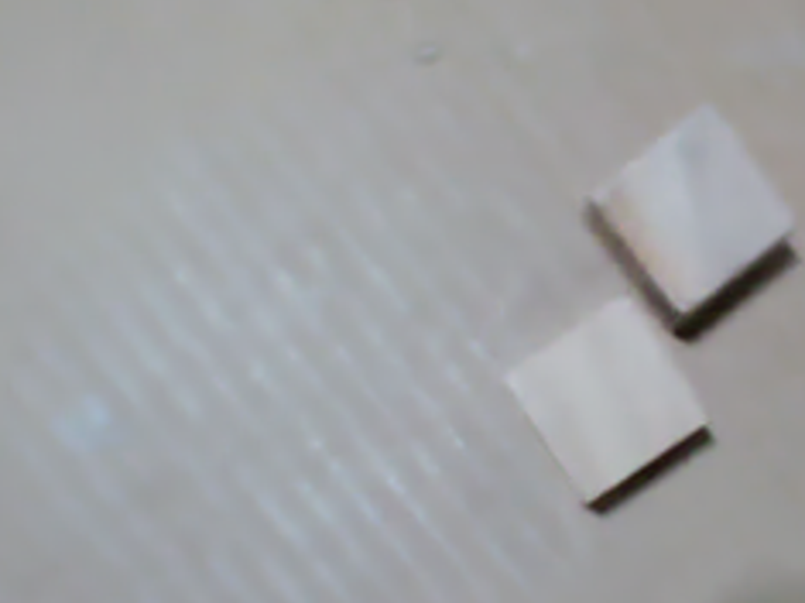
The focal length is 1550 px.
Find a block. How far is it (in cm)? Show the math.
Position in the image: (608, 395)
Endpoints: (566, 332), (652, 460)
Span in the image = sqrt((652 - 566)**2 + (460 - 332)**2) = 154 px
Physical span ~ 3.0 cm
Depth = focal length * physical span / span in the image = 1550 * 3.0 / 154 = 30.2 cm
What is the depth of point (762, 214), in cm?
29.9
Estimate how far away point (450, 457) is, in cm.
32.7
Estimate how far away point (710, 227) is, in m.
0.30
